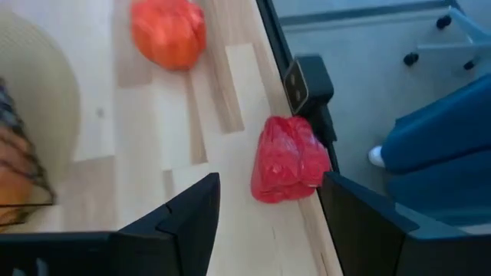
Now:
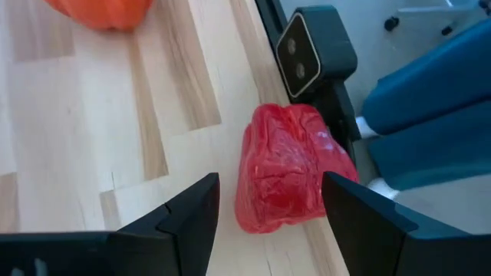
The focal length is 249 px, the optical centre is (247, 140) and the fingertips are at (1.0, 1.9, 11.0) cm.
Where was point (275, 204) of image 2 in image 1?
[278, 184]
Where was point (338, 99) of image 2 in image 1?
[322, 114]
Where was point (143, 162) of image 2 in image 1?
[191, 153]
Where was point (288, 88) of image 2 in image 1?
[291, 107]
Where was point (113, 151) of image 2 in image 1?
[172, 145]
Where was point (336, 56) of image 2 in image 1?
[319, 86]
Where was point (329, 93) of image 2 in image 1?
[317, 111]
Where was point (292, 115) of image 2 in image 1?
[290, 123]
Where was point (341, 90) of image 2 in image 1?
[324, 109]
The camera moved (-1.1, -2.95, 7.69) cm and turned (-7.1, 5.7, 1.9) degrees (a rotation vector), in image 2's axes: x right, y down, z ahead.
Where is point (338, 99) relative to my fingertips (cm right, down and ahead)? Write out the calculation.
Match in image 1: (322, 114)
Lens distortion: small
With the camera's turn undone = (322, 114) rotated by (7.1, -5.7, -1.9) degrees = (296, 81)
Parallax in x = 296 - 338 = -42 px
Pixels from centre = 296 - 247 = 49 px
Depth = (focal length * move right - pixels from centre * move ahead) / parallax = (249 * (-1.1) - 49 * 7.69) / (-42) = (-273.9 - 376.81) / (-42) = -650.71 / (-42) = 15.5 cm
Right of the camera = (x - centre x) * depth / focal length = (338 - 247) * 15.5 / 249 = 5.7 cm
Down from the camera = (y - centre y) * depth / focal length = (99 - 140) * 15.5 / 249 = -2.6 cm
From the fingertips = (right, down, depth) - fingertips = (5.7, -2.6, 15.5) - (1.0, 1.9, 11.0) = (4.7, -4.5, 4.5) cm
Would closing now pinch that exact spot? no
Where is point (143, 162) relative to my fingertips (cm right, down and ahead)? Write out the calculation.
Match in image 1: (191, 153)
Lens distortion: small
With the camera's turn undone = (191, 153) rotated by (7.1, -5.7, -1.9) degrees = (164, 124)
Parallax in y = 124 - 162 = -38 px
Pixels from centre = 124 - 140 = -16 px
Depth = (focal length * move down - pixels from centre * move ahead) / parallax = (249 * (-2.95) - (-16) * 7.69) / (-38) = (-734.55 - (-123.04)) / (-38) = -611.51 / (-38) = 16.1 cm
Right of the camera = (x - centre x) * depth / focal length = (143 - 247) * 16.1 / 249 = -6.7 cm
Down from the camera = (y - centre y) * depth / focal length = (162 - 140) * 16.1 / 249 = 1.4 cm
From the fingertips = (right, down, depth) - fingertips = (-6.7, 1.4, 16.1) - (1.0, 1.9, 11.0) = (-7.7, -0.5, 5.1) cm
Would closing now pinch that exact spot? no
